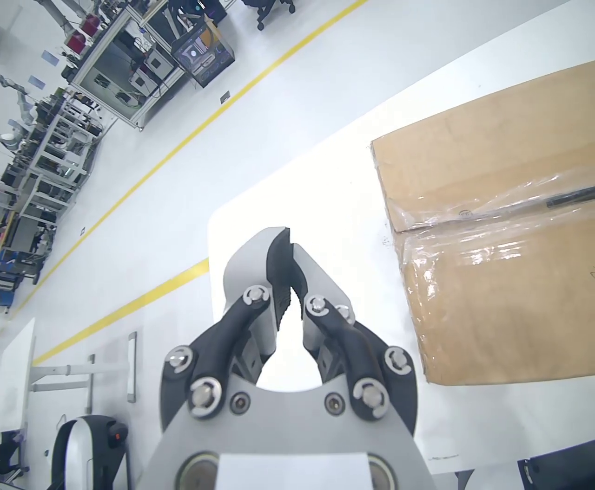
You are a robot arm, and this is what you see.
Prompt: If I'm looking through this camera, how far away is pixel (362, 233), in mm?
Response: roughly 393 mm

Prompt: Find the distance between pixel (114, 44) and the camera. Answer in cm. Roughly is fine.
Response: roughly 238 cm

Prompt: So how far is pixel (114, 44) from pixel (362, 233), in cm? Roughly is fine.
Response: roughly 381 cm

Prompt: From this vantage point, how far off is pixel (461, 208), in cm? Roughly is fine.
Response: roughly 19 cm

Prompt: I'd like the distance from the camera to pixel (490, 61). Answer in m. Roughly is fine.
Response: roughly 0.36 m

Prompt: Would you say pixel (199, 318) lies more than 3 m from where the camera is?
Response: no

